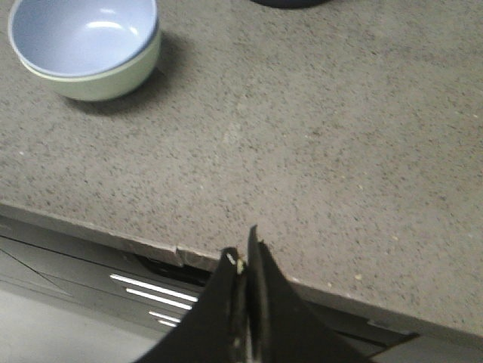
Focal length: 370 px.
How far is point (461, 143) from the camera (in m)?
0.329
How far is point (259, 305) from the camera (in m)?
0.082
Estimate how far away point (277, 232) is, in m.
0.292
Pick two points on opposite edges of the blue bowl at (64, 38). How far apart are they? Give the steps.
Physical size ≈ 12.7 cm
Edges: (10, 38), (151, 38)
Size in pixels = 151 − 10 = 141 px
